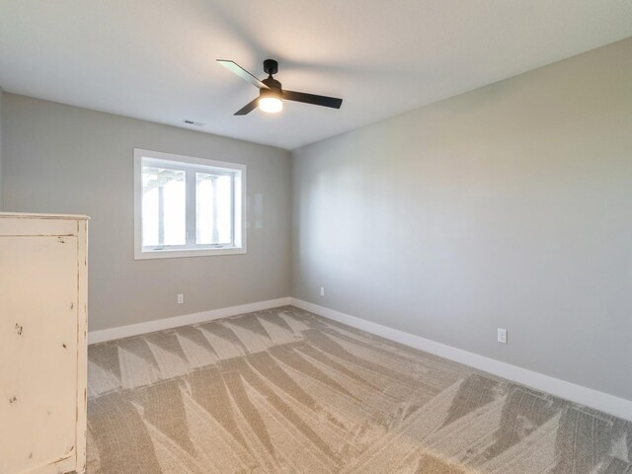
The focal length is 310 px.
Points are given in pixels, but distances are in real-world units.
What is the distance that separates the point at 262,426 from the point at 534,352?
7.25 ft

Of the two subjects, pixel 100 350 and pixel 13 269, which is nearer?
pixel 13 269

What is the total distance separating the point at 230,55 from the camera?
229 centimetres

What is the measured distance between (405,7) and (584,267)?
218cm

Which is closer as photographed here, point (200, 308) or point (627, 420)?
point (627, 420)

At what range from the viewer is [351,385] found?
2520mm

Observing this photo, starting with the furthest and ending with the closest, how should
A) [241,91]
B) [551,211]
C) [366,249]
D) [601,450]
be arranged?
[366,249] → [241,91] → [551,211] → [601,450]

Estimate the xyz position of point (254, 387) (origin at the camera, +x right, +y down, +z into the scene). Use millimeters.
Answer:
(-496, 1210, 2475)

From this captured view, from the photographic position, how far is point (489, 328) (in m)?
2.77

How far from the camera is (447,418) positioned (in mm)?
2098

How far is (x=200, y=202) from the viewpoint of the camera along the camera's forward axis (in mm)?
4336

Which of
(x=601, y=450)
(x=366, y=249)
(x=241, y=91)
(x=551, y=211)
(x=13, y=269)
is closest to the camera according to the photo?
(x=13, y=269)

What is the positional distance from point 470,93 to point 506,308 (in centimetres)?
197

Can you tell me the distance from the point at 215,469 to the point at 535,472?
1.70 meters

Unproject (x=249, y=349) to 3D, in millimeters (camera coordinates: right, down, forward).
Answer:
(-703, 1182, 3250)

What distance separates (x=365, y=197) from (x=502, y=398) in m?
2.42

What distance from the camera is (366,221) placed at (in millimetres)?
3832

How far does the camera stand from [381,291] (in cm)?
368

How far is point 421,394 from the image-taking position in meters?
2.39

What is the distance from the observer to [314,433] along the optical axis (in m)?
1.93

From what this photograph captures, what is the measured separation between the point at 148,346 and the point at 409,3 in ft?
12.3

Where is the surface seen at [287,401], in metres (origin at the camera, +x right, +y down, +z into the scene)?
(-0.21, 1.21, 2.28)

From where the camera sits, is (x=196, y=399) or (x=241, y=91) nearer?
(x=196, y=399)
